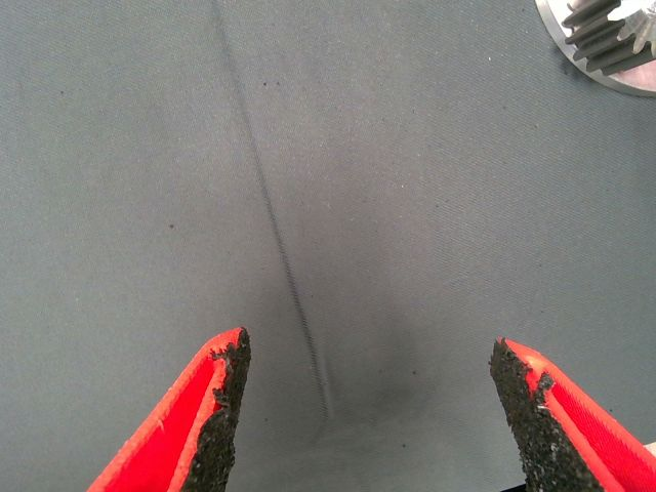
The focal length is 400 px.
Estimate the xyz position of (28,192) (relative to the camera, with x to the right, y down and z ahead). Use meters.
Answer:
(-0.126, -0.024, 0.163)

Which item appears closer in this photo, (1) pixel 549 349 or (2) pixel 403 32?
(2) pixel 403 32

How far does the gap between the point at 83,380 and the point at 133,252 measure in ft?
0.20

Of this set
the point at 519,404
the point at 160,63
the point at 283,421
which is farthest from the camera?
the point at 283,421

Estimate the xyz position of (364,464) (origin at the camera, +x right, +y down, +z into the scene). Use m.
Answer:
(0.014, 0.105, 0.194)

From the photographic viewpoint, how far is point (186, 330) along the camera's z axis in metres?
0.18

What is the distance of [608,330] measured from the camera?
199 millimetres

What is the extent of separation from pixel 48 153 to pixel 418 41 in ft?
0.53

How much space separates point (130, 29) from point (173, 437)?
0.16 metres

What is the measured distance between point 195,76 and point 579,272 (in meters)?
0.20

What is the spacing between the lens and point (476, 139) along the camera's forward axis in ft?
0.59

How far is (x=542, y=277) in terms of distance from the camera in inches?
7.53

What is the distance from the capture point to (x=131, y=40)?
0.16 meters

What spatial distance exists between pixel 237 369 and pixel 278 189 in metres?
0.10

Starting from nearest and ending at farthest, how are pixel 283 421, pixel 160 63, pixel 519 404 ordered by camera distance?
1. pixel 519 404
2. pixel 160 63
3. pixel 283 421

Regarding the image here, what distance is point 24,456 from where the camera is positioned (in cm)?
17.7

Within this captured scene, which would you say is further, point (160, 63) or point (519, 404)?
point (160, 63)

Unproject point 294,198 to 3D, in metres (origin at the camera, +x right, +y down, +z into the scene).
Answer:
(-0.017, -0.022, 0.174)

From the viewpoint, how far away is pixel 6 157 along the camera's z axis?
16.0 centimetres

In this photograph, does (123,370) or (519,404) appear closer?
(519,404)

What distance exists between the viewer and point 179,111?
164 mm

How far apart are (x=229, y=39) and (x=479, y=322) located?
0.17 meters

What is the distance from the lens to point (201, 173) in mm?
168
